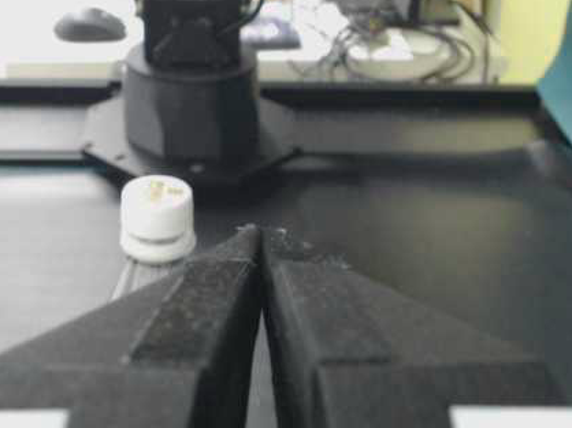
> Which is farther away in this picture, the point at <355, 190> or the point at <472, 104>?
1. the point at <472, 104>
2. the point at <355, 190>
1.
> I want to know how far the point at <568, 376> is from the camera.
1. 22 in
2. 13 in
1.
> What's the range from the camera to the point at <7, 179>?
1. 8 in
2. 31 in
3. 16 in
2.
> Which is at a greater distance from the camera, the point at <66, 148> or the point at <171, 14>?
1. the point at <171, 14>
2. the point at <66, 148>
2.
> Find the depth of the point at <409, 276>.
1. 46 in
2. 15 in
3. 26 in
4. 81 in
3.
